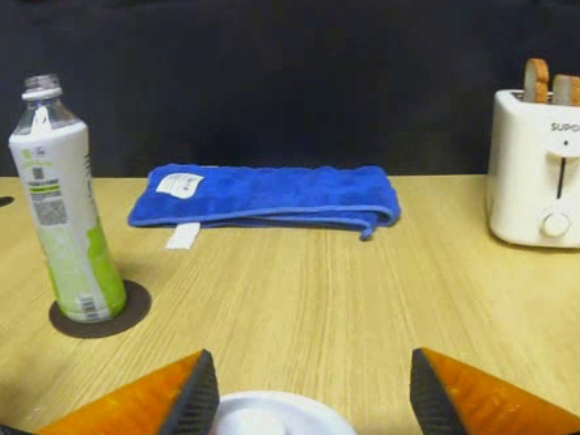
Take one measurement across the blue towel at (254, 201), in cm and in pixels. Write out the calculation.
Real span ≈ 35.6 cm
Edges: (138, 201), (397, 203)
Span in the image = √((397 - 138)² + (203 - 201)²) = 259 px
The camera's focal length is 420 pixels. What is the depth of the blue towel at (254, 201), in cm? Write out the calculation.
Distance = focal length × real span / span in the image = 420 × 35.6 / 259 = 57.7 cm
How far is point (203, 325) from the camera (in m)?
0.32
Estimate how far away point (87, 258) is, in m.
0.28
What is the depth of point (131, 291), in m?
0.36
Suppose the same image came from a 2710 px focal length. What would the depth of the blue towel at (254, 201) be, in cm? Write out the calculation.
Distance = focal length × real span / span in the image = 2710 × 35.6 / 259 = 372.5 cm
